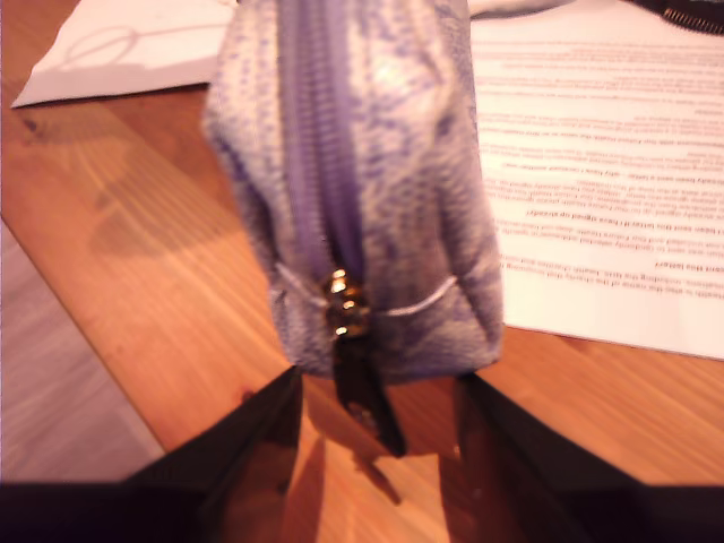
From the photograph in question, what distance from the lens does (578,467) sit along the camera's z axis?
8.3cm

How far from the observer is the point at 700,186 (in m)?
0.235

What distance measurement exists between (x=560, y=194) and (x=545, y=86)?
86 millimetres

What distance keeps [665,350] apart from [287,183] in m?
0.170

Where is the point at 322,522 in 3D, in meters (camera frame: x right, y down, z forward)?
(-0.016, 0.082, 0.171)

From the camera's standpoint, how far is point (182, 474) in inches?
3.17

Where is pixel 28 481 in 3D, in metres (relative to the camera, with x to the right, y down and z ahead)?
(-0.129, 0.078, 0.193)

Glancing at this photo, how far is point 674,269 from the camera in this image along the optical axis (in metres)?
0.211

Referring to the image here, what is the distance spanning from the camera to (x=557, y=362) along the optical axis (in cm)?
19.3

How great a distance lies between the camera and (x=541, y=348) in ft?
0.647

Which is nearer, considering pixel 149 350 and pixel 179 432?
pixel 179 432

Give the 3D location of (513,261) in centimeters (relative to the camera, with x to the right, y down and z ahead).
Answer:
(6.2, -0.5, 22.3)

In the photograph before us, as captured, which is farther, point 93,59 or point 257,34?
point 93,59

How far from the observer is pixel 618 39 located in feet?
1.021

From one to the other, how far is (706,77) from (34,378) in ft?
1.200

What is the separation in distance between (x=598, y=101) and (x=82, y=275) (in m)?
0.283

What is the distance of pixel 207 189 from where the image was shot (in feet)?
0.913

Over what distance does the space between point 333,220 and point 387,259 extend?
11 mm

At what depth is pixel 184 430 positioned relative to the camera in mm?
197

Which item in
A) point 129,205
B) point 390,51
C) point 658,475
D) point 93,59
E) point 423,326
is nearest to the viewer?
point 390,51

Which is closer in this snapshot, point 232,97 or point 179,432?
point 232,97

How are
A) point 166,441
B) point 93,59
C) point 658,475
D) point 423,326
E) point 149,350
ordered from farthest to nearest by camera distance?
point 93,59 → point 149,350 → point 166,441 → point 658,475 → point 423,326

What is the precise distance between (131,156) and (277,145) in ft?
0.863
